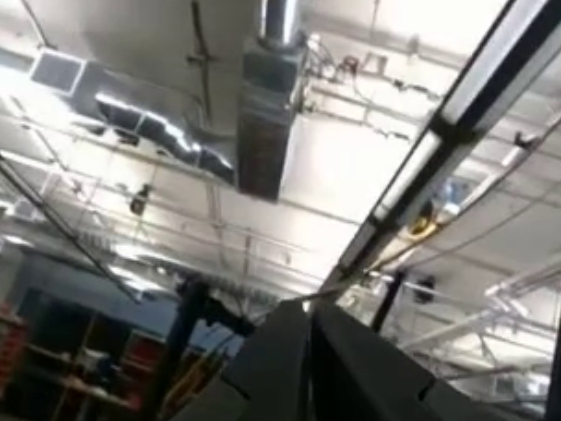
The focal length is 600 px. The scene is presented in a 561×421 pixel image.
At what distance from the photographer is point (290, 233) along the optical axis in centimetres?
448.0

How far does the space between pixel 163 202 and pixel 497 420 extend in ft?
14.63

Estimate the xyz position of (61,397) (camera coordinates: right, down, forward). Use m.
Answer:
(-1.551, 1.326, 4.122)

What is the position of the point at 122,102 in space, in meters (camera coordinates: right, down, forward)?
(-0.895, -0.609, 3.350)

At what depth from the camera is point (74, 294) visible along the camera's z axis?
4483 mm

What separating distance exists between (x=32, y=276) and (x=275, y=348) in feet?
15.68

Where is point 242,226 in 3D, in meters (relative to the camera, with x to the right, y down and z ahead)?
(-0.292, 0.121, 4.515)

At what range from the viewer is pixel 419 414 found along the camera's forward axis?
0.07m

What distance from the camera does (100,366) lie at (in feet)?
13.95

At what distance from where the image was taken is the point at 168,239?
4.55m

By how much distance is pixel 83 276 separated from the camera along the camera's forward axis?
14.941 feet

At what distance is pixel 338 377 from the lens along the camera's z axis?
0.08 meters

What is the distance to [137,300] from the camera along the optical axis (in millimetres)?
4587

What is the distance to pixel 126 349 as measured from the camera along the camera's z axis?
432.5 cm
